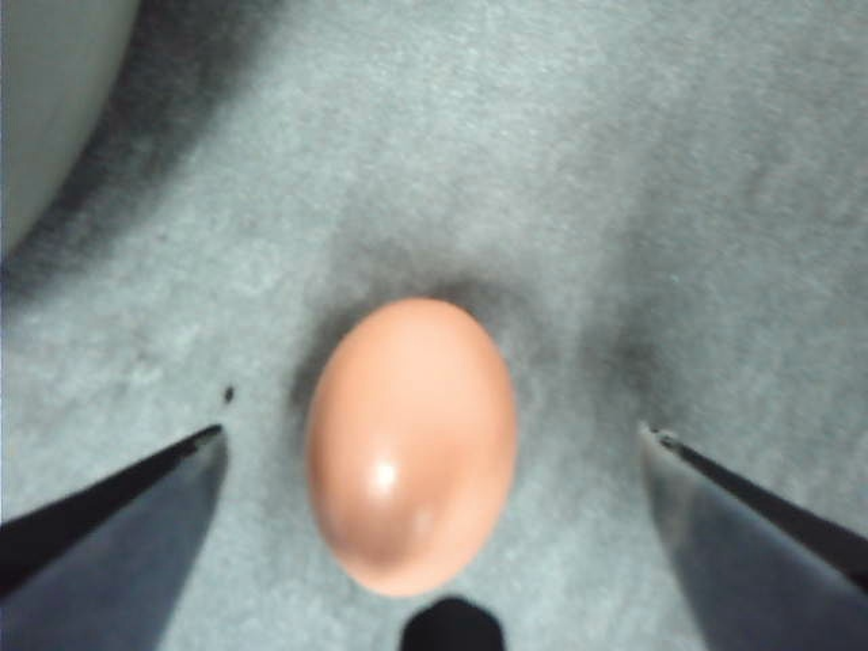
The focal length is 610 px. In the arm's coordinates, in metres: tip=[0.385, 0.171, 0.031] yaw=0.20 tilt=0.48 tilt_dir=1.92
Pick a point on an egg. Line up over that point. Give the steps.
Egg: at (411, 445)
Where the gripper would land: (444, 441)
Error right in the picture ≈ -0.005 m
Error up in the picture ≈ 0.001 m
Picture right, in the arm's axes = (cos(yaw), sin(yaw)) = (cos(0.20), sin(0.20)) = (0.980, 0.199)
Picture up, in the arm's axes = (-sin(yaw), cos(yaw)) = (-0.199, 0.980)
Move = error right · picture right + error up · picture up = -0.005 · (0.980, 0.199) + 0.001 · (-0.199, 0.980) = (-0.005, 0.000) m
Goal = tip + move = (0.385, 0.171) + (-0.005, 0.000) = (0.380, 0.171) m
Length of the move = √((-0.005)² + 0.000²) = 0.005 m
Already lined up (within 0.02 m)? 0.005 < 0.02, so yes
